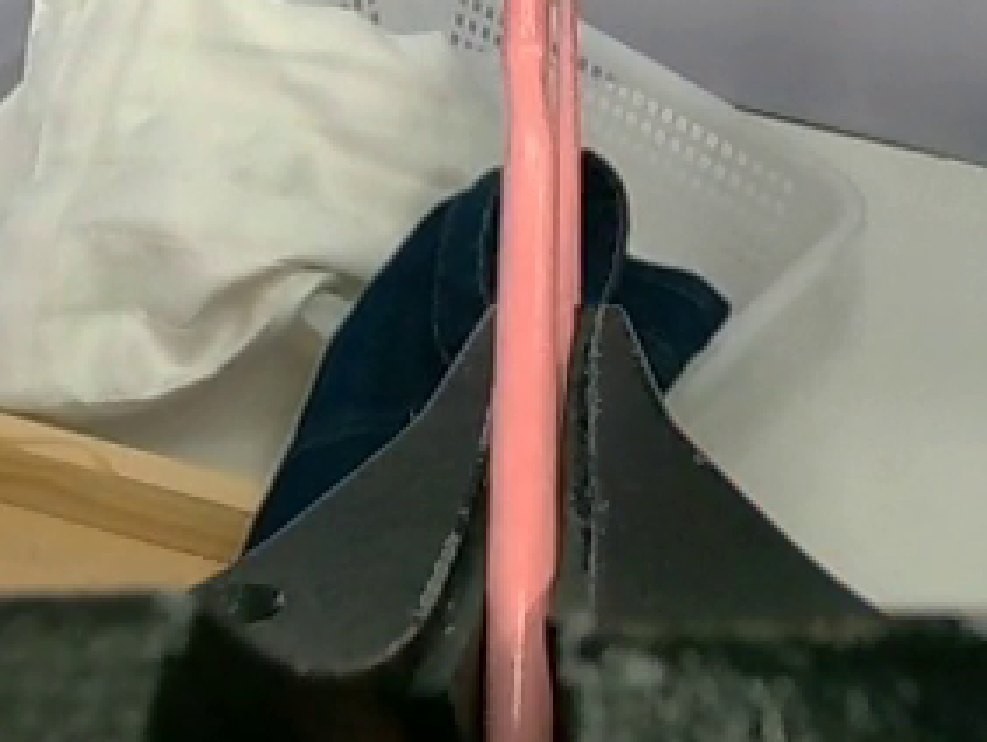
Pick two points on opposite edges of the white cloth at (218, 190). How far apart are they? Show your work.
True size: about 20.6 cm
Edge pixels: (128, 409), (296, 5)
Size in the image = sqrt((296 - 128)^2 + (409 - 5)^2) = 438 px
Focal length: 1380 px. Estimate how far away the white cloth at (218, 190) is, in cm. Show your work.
Depth = focal length * true size / size in the image = 1380 * 20.6 / 438 = 64.9 cm
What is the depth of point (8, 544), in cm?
62.2
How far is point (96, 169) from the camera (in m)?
0.645
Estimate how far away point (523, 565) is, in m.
0.090
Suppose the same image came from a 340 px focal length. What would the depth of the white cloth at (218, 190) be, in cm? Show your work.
Depth = focal length * true size / size in the image = 340 * 20.6 / 438 = 16.0 cm
